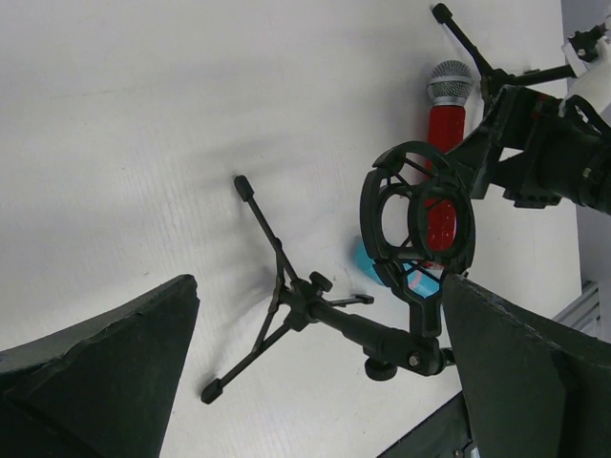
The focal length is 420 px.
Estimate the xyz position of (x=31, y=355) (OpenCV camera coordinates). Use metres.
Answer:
(-0.050, 0.023, 0.078)

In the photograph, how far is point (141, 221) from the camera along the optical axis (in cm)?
33.1

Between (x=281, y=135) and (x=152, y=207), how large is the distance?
13.2cm

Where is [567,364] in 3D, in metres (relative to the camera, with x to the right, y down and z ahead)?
(0.048, 0.025, 0.072)

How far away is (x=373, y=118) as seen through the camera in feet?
1.444

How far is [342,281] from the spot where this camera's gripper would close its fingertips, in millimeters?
291

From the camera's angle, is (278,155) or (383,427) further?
(383,427)

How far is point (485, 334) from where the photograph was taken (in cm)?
10.8

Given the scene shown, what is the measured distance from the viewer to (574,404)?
2.73 inches

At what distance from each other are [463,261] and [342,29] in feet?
0.912

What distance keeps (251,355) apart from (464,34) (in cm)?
43.0

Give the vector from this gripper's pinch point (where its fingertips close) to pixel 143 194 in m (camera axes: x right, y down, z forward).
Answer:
(-0.132, -0.047, 0.181)

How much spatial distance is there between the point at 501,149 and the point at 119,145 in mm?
317

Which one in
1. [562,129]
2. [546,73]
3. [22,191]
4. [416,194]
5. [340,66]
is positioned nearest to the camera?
[416,194]

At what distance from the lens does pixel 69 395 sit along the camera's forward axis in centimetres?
7.5

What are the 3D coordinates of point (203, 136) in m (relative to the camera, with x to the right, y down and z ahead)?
(-0.085, -0.077, 0.351)

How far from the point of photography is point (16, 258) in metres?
0.292

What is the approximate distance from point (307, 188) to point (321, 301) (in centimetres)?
12.0

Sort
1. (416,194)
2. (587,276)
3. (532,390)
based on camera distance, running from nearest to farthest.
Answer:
(532,390)
(416,194)
(587,276)

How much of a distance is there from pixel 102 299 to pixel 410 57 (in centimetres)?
39.4

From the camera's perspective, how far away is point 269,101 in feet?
1.241

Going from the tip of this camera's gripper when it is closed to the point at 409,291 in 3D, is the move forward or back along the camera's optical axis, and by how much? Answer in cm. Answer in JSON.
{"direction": "forward", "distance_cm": 9.0}

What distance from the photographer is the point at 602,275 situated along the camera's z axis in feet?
2.397

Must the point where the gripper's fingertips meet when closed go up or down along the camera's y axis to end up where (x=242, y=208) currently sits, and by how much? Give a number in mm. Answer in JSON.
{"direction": "up", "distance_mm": 38}

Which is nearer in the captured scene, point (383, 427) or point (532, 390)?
point (532, 390)

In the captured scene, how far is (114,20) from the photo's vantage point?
31.1cm
